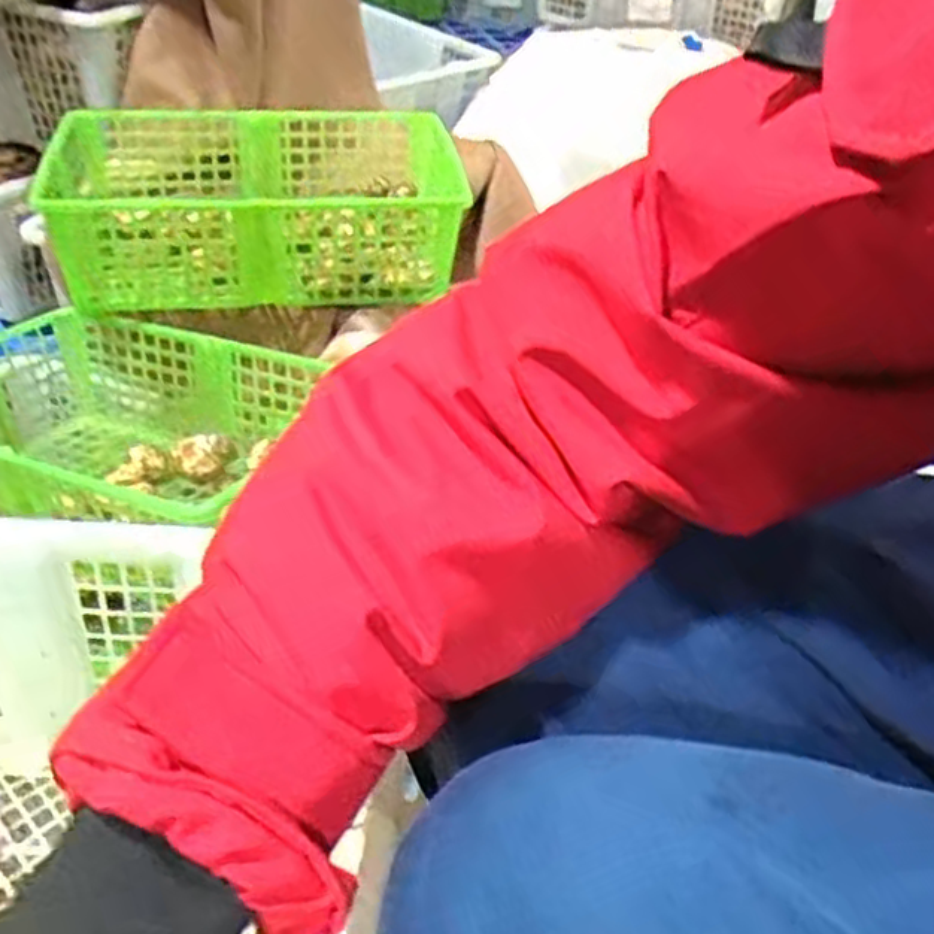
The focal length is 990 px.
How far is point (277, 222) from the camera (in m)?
0.83
